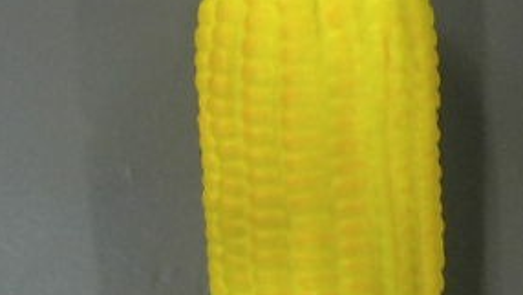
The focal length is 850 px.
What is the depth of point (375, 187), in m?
0.164
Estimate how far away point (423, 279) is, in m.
0.171
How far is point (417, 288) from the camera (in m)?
0.170
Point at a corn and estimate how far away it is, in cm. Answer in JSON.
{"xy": [317, 48], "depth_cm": 16.1}
